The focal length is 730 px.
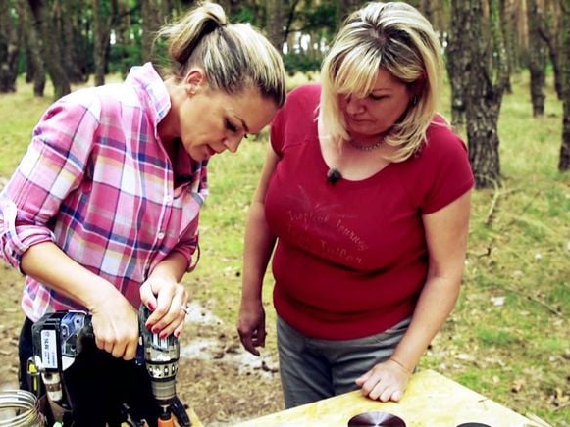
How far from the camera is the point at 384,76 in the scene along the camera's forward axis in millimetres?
2173

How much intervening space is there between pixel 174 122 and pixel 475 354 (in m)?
3.59

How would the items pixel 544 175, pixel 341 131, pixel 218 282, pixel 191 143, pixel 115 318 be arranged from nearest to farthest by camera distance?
pixel 115 318, pixel 191 143, pixel 341 131, pixel 218 282, pixel 544 175

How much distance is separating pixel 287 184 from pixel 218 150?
451 millimetres

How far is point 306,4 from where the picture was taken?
42.1ft

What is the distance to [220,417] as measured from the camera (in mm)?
4290

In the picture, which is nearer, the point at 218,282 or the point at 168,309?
the point at 168,309

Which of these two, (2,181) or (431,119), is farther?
(2,181)

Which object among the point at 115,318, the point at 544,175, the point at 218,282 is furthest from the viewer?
the point at 544,175

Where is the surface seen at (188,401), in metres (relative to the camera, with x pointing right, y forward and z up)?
(-0.58, 4.45, -1.14)

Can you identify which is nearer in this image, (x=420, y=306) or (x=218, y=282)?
(x=420, y=306)

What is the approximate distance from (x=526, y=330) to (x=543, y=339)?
0.17 meters

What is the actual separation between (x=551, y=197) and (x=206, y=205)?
392cm

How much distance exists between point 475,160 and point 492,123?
45 centimetres

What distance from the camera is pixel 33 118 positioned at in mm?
15620

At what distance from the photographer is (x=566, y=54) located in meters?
10.7

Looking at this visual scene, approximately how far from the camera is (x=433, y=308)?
231cm

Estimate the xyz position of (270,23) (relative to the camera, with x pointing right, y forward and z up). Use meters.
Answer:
(-0.21, 10.29, 2.67)

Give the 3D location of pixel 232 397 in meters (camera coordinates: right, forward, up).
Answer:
(-0.33, 4.51, -1.13)

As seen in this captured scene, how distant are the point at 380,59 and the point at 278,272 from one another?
836 millimetres

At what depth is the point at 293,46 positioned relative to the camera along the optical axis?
1556cm

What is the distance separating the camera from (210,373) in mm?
4794

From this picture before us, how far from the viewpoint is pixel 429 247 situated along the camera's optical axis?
7.53 ft
